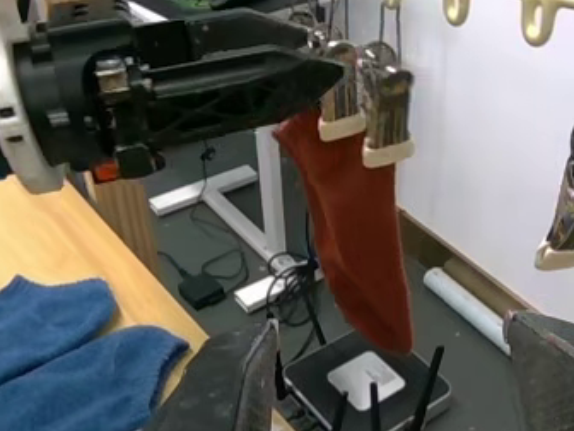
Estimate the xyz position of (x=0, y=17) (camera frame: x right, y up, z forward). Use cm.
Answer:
(-9.4, 6.4, 23.0)

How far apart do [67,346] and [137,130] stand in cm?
27.4

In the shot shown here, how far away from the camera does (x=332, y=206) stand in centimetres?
40.1

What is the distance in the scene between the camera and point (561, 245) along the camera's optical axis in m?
0.266

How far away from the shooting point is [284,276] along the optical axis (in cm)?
143.2

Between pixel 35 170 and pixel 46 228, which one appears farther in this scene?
pixel 46 228

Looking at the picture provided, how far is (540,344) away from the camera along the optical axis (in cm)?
8.7

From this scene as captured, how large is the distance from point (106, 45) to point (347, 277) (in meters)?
0.264

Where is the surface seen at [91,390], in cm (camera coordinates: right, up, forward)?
(-12.5, -11.3, 42.9)

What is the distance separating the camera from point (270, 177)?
140.5 cm

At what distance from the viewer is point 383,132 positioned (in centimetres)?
31.5

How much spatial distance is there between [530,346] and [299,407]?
1164mm

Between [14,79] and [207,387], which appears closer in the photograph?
[207,387]

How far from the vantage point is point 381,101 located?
0.301 meters

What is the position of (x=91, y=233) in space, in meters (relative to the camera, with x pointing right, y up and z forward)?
(-0.172, -0.018, 0.601)

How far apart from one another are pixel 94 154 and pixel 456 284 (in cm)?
121.5

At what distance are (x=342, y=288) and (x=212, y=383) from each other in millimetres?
406

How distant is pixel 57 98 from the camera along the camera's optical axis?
0.782 feet

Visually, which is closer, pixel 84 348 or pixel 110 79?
pixel 110 79

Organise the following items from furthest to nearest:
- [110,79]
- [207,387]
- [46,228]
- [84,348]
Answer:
[46,228], [84,348], [110,79], [207,387]

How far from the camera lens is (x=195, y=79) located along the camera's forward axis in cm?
24.3

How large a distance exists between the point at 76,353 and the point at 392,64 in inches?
11.68

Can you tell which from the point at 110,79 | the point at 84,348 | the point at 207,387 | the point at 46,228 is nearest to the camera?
the point at 207,387
